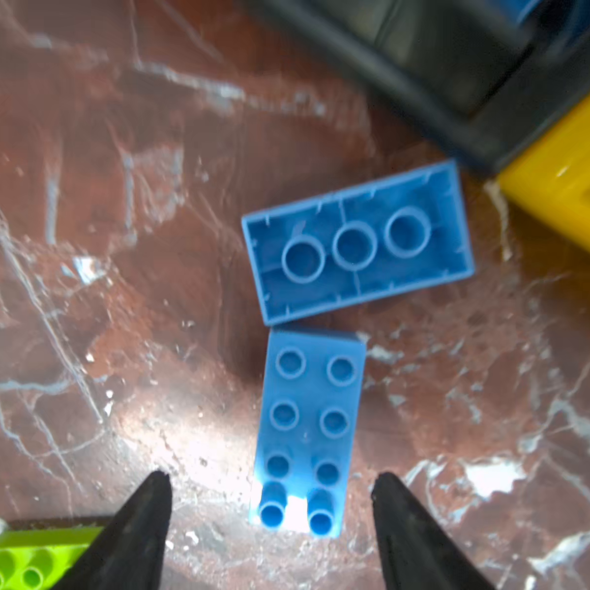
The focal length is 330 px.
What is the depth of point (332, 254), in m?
0.10
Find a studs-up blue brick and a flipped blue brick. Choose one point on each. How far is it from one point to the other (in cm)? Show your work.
Studs-up blue brick: pixel (310, 429), depth ~ 10.9 cm
Flipped blue brick: pixel (357, 240), depth ~ 10.3 cm
Difference in the image plane ~ 5.9 cm
Depth difference = 10.9 - 10.3 = 0.6 cm
Total distance = sqrt(difference in the image plane**2 + depth difference**2) = sqrt(5.9**2 + 0.6**2) = 5.9 cm
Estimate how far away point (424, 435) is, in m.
0.13
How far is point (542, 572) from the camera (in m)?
0.13
